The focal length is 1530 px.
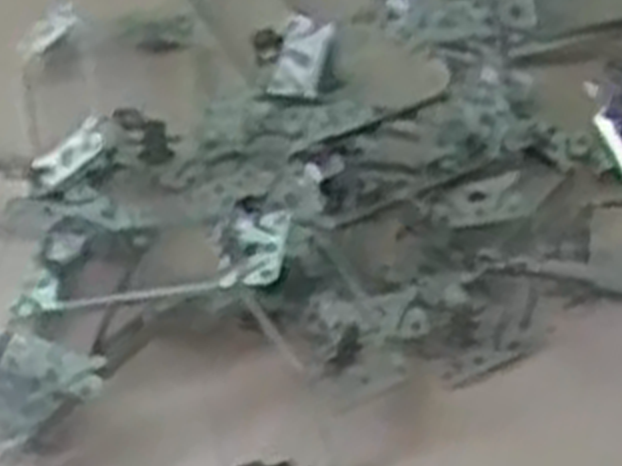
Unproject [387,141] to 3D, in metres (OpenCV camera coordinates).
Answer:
(0.029, -0.035, 0.580)

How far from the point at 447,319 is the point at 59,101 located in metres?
0.188

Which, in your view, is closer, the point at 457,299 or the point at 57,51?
the point at 457,299

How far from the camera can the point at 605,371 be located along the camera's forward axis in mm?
510

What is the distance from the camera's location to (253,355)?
1.729 feet

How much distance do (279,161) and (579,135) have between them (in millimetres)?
114

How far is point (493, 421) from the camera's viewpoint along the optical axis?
509 millimetres

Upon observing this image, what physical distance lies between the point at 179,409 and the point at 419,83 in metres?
0.176

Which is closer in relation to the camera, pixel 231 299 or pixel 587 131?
pixel 231 299

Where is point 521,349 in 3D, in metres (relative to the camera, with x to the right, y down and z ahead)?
(0.072, 0.040, 0.522)

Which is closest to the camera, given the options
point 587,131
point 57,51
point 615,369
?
point 615,369

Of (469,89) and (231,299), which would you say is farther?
(469,89)

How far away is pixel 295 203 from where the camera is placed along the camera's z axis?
21.31 inches

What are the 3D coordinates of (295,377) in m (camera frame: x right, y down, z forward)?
(-0.005, 0.048, 0.515)

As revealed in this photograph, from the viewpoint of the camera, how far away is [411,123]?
59.2 centimetres

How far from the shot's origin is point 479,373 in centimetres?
52.2

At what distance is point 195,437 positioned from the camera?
1.696 feet

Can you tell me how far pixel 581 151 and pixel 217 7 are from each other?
19.6cm

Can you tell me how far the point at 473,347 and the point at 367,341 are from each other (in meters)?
0.037

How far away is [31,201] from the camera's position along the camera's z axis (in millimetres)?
581

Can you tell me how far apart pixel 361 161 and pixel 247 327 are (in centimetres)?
8.5

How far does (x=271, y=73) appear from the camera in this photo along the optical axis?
62.2 centimetres

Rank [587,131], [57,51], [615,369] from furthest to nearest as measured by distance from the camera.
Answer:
[57,51] → [587,131] → [615,369]
